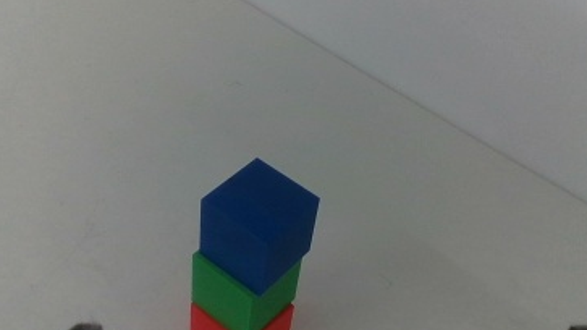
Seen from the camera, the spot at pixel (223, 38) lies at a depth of 80.4 centimetres.
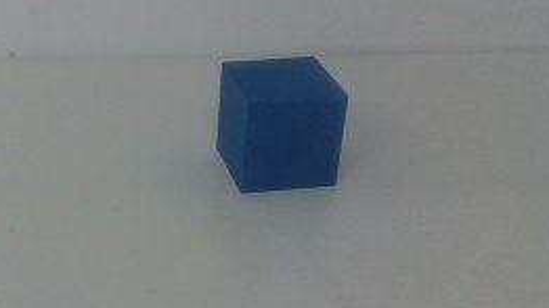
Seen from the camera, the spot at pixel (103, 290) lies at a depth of 40.2 centimetres.
